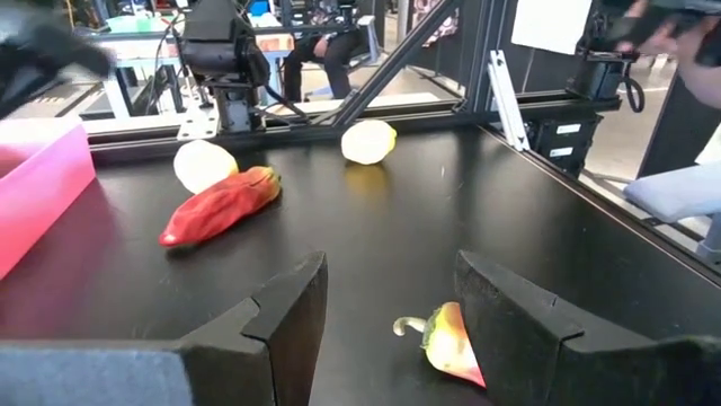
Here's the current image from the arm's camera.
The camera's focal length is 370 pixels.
<question>i need the depth for the surface at [438, 270]
A) 174 mm
B) 60 mm
C) 297 mm
D) 103 mm</question>
<answer>C) 297 mm</answer>
<question>i need the depth for the surface at [240, 185]
A) 348 mm
B) 1682 mm
C) 589 mm
D) 995 mm</question>
<answer>A) 348 mm</answer>
<question>i need the depth for the surface at [161, 50]
A) 1302 mm
B) 2035 mm
C) 832 mm</question>
<answer>A) 1302 mm</answer>
